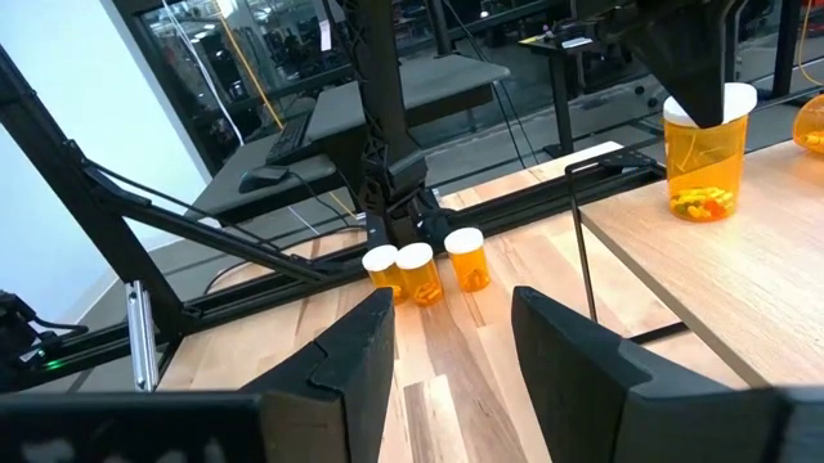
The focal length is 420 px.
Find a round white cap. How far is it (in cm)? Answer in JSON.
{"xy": [416, 252], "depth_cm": 50.4}
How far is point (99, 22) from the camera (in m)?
2.861
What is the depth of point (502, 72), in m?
0.906
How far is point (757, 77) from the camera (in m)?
2.817
